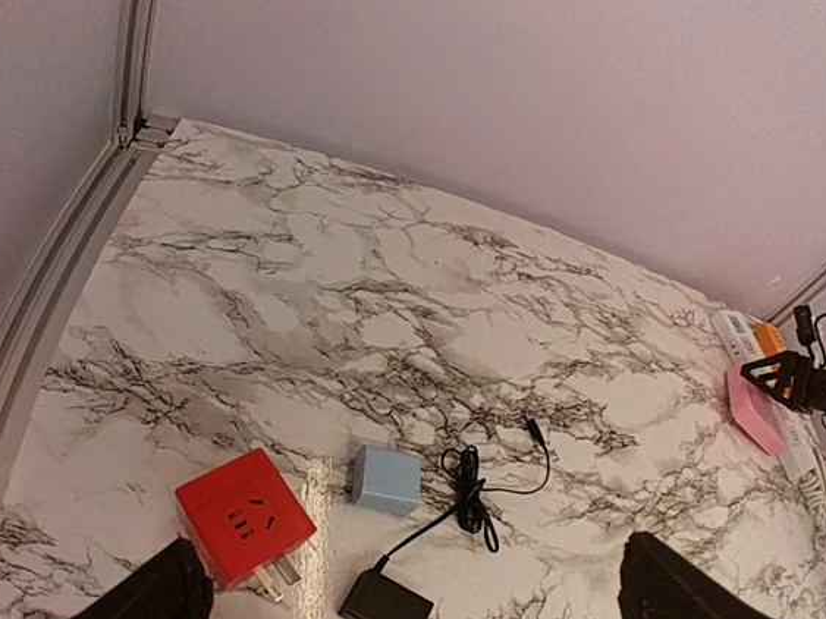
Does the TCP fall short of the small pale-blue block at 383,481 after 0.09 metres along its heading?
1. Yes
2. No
1
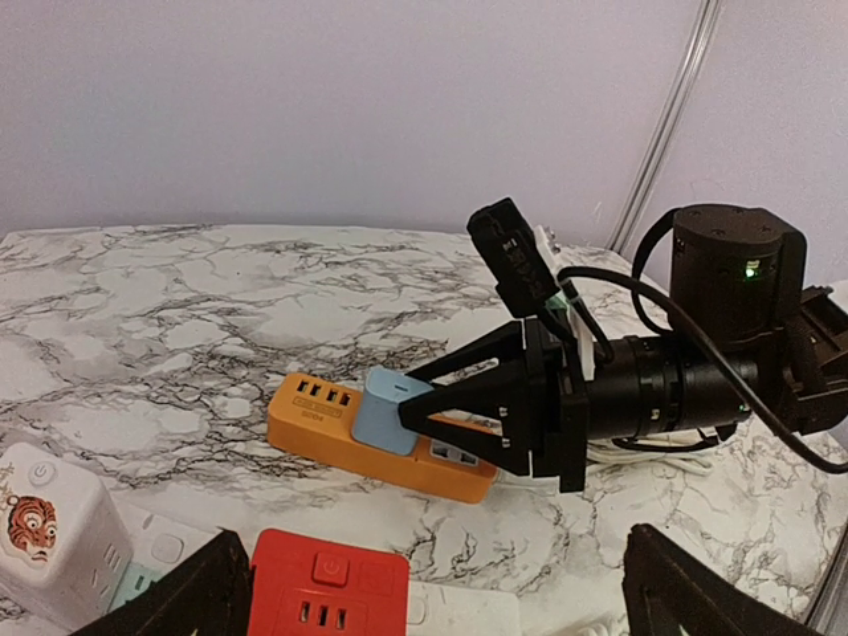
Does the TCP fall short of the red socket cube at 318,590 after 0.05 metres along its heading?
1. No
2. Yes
1
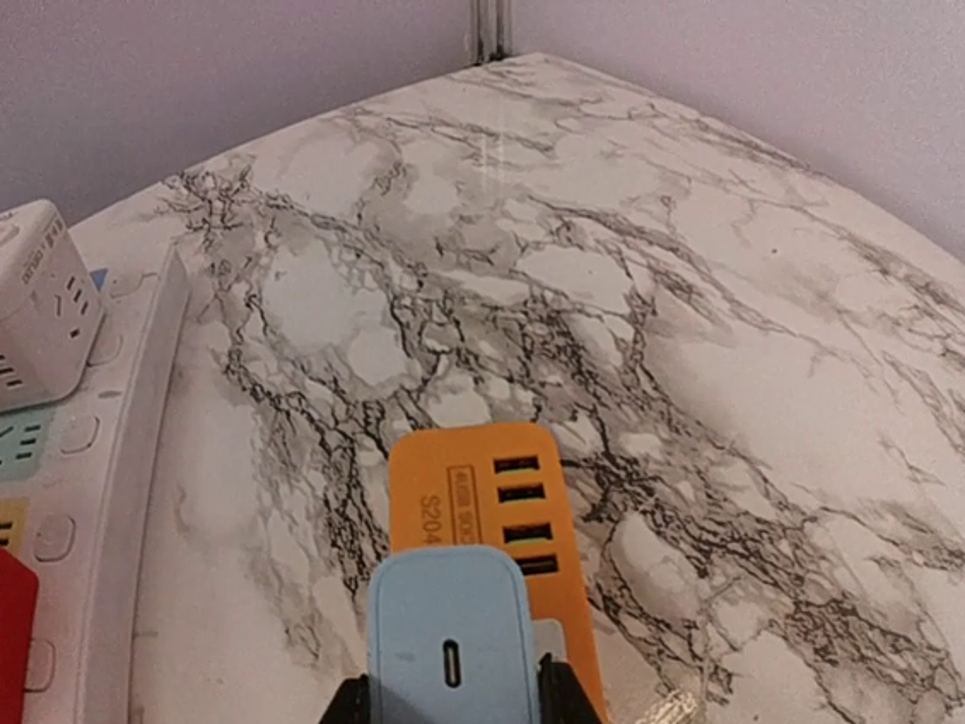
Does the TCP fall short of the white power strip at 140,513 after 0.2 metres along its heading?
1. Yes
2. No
2
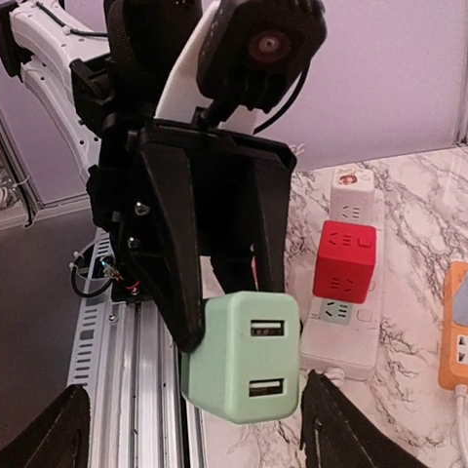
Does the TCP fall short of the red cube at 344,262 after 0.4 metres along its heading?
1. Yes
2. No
2
